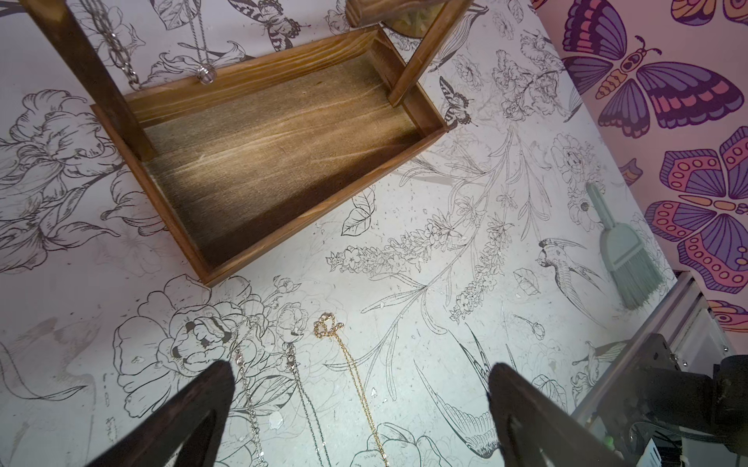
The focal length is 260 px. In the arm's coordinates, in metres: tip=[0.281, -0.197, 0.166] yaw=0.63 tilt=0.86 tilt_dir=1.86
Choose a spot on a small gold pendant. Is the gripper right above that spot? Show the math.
Small gold pendant: at (329, 325)
Going straight down, the gripper lands at: (298, 345)
Error right in the image ≈ 0.028 m
Error up in the image ≈ 0.016 m
Image right, in the arm's axes = (cos(yaw), sin(yaw)) = (cos(0.63), sin(0.63)) = (0.808, 0.589)
Image up, in the arm's axes = (-sin(yaw), cos(yaw)) = (-0.589, 0.808)
Move = error right × image right + error up × image up = 0.028 × (0.808, 0.589) + 0.016 × (-0.589, 0.808) = (0.013, 0.029) m
New position = tip + move = (0.281, -0.197) + (0.013, 0.029) = (0.294, -0.168) m
Distance to move = √(0.013² + 0.029²) = 0.032 m
Lined up (within 0.02 m)? 0.032 ≥ 0.02, so no
